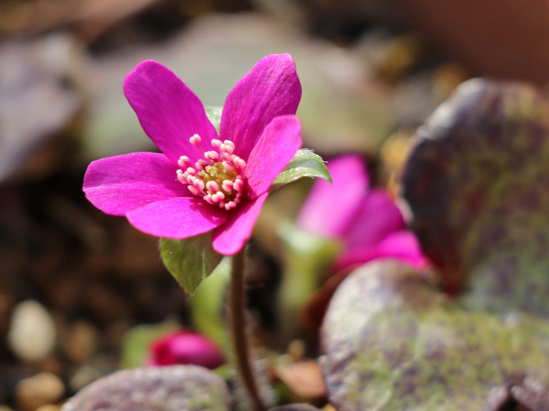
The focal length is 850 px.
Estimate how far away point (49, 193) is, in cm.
14.7
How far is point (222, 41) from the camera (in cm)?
16.0
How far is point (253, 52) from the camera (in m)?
0.156
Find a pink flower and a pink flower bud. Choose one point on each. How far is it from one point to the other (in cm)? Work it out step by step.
Pink flower: pixel (202, 154), depth ≈ 8.8 cm
Pink flower bud: pixel (185, 350), depth ≈ 11.0 cm
Difference in the image plane ≈ 2.4 cm
Depth difference = 11.0 - 8.8 = 2.2 cm
Total distance = sqrt(difference in the image plane^2 + depth difference^2) = sqrt(2.4^2 + 2.2^2) = 3.3 cm
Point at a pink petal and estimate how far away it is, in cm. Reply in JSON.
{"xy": [260, 101], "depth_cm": 8.4}
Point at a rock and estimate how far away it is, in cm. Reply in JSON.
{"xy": [31, 331], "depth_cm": 12.6}
